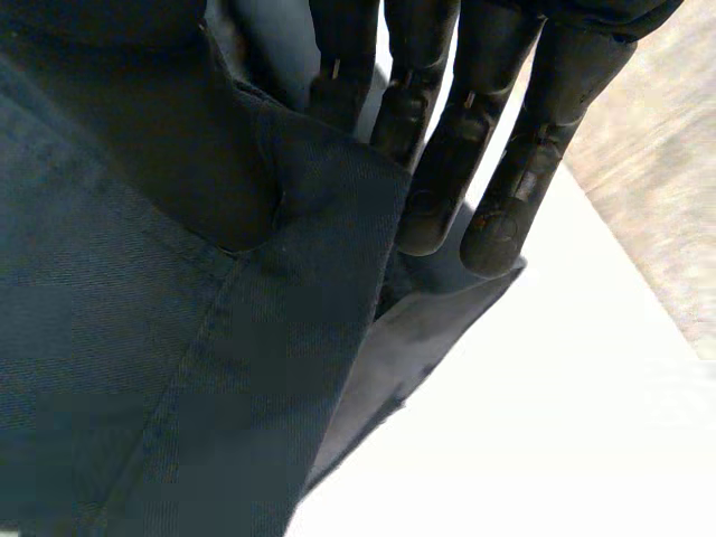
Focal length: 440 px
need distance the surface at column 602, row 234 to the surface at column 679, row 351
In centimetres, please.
15.9 centimetres
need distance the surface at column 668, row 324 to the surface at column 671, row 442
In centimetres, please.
20.6 centimetres
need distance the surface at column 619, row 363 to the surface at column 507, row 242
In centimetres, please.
33.2 centimetres
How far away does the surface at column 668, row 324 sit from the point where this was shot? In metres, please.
0.510 metres
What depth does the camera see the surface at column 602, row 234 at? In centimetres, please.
55.1 centimetres
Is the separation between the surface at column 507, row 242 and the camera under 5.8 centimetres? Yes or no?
no
